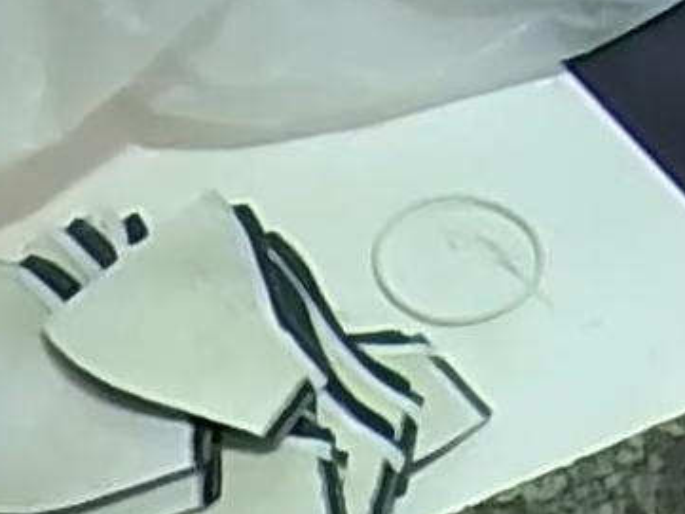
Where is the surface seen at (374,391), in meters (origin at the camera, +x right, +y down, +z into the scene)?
(0.008, 0.033, 0.341)

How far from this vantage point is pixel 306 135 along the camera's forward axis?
42.2 centimetres

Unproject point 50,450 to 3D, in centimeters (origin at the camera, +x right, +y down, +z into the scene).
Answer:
(-6.7, 4.4, 32.5)

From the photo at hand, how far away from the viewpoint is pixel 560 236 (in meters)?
0.388

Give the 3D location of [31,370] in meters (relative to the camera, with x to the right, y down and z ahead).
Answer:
(-0.075, 0.028, 0.345)

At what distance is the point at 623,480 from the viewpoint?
29.8cm

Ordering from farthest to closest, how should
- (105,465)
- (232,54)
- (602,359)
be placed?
(232,54) > (602,359) > (105,465)

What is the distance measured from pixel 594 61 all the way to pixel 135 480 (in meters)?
0.202

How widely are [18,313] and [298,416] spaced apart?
0.084 meters

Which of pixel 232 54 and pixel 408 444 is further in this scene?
pixel 232 54

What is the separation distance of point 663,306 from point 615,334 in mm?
15

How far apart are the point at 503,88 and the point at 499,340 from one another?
9.7 cm

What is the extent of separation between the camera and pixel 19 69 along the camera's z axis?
387 mm

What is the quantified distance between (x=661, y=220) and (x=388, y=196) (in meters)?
0.091

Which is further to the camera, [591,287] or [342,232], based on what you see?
[342,232]

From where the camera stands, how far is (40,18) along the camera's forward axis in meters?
0.395

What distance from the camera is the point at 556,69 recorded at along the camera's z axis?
1.402 feet

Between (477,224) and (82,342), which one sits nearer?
(82,342)

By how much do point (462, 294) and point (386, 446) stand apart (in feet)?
0.197

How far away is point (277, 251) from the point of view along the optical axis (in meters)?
0.376

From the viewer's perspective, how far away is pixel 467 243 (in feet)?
1.254

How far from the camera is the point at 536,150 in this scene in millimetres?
409

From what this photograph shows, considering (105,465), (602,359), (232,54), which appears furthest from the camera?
(232,54)
